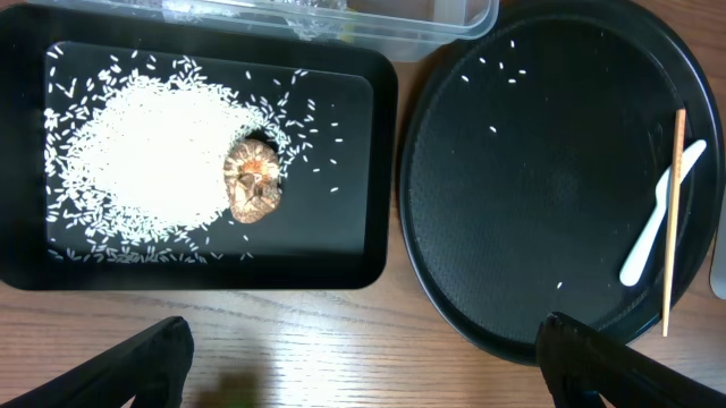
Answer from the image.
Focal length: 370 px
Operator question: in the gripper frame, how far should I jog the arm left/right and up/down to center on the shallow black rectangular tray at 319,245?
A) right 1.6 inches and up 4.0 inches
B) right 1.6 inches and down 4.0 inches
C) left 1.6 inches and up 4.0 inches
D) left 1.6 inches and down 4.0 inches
D) left 1.6 inches and down 4.0 inches
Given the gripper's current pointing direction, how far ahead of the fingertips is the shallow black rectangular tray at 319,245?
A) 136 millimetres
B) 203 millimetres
B) 203 millimetres
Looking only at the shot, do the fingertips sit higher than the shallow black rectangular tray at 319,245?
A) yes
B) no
B) no
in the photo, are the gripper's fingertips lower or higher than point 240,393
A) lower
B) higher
B) higher
